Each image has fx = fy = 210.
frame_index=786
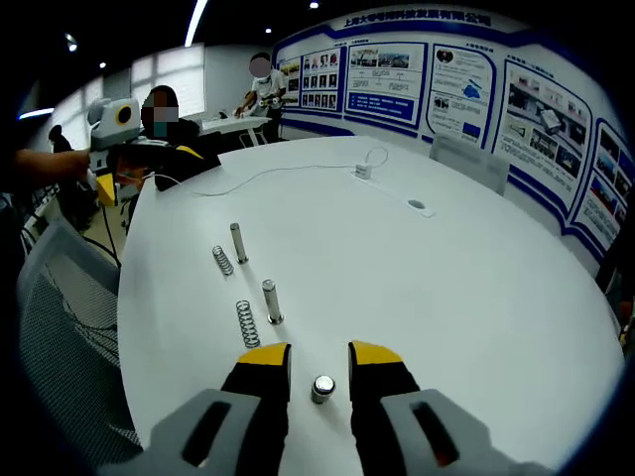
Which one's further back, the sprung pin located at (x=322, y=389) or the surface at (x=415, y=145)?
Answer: surface at (x=415, y=145)
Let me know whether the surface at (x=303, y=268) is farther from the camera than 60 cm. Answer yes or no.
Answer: No
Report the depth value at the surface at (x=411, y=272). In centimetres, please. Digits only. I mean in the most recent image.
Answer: 27.2
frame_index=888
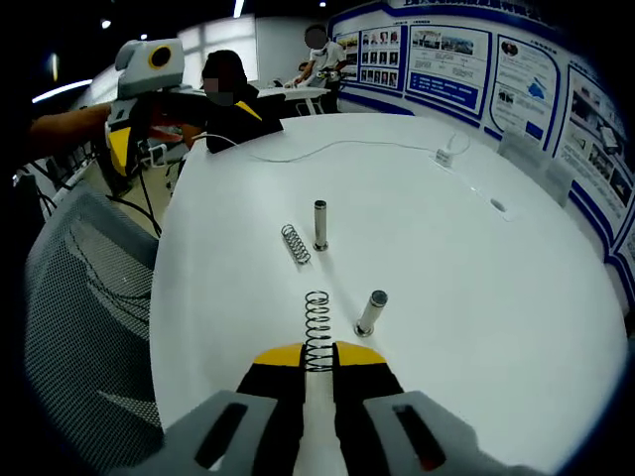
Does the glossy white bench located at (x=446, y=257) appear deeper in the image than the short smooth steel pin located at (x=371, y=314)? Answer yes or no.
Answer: Yes
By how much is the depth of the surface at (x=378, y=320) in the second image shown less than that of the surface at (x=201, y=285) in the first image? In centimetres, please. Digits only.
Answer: 6.0
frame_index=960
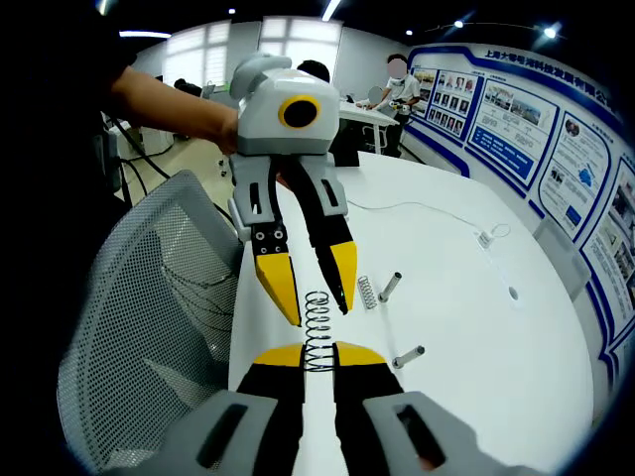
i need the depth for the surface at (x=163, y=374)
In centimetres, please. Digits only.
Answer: 15.1
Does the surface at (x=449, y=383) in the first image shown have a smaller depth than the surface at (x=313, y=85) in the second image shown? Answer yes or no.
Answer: Yes
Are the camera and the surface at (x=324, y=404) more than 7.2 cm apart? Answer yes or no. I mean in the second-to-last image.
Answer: Yes
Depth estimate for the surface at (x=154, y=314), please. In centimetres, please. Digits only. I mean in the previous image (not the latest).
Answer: 16.5
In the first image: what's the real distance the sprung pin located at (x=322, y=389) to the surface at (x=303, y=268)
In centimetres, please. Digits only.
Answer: 17.4
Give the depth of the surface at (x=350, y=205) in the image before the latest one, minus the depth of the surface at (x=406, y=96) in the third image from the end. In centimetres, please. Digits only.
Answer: -141.1
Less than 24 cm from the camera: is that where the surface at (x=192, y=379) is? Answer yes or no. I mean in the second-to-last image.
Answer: Yes
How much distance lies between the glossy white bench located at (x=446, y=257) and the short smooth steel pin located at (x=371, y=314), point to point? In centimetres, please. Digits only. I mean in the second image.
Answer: 15.0
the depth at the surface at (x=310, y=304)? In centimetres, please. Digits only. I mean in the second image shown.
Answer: 18.5
